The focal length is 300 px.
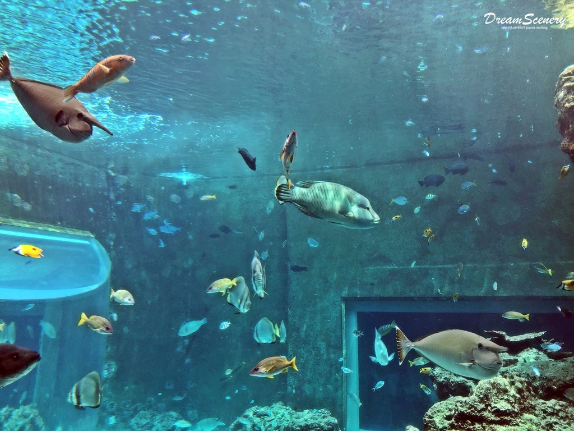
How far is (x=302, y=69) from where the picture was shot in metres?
9.51

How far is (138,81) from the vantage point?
10.2 meters

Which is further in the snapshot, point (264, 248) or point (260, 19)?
point (264, 248)

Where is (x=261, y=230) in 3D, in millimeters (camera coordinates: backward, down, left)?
(-13523, 693, 1147)

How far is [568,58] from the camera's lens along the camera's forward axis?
8.50m

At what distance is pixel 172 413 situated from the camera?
12711mm

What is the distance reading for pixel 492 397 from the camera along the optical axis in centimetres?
327

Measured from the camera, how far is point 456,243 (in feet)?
31.3

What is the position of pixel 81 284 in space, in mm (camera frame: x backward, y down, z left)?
(-14055, 3234, 9598)

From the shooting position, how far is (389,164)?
10820 mm

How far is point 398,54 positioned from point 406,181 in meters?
4.00

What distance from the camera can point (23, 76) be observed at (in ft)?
34.8

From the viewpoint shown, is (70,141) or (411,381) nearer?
(70,141)

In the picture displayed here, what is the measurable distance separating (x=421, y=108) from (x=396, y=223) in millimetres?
4331

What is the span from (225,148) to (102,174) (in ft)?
20.5

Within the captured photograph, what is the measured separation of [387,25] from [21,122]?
1385 cm

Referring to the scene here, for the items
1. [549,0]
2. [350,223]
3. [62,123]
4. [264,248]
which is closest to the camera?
[62,123]

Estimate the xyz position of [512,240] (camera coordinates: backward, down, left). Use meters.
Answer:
(-8.98, 0.74, -6.73)

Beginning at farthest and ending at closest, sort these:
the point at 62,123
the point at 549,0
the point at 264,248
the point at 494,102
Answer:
1. the point at 264,248
2. the point at 494,102
3. the point at 549,0
4. the point at 62,123

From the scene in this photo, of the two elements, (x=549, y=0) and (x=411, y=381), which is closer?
(x=549, y=0)

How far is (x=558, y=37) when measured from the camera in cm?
807

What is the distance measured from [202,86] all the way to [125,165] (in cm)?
856

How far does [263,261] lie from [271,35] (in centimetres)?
816
